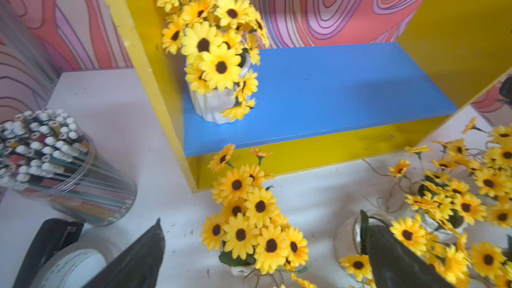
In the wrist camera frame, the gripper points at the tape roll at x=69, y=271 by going down.
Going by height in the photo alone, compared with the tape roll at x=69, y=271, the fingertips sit higher.
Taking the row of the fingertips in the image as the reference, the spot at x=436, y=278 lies below it.
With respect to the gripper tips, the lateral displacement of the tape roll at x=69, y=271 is 11.1 inches to the left.
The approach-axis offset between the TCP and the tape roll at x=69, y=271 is 4.4 inches.
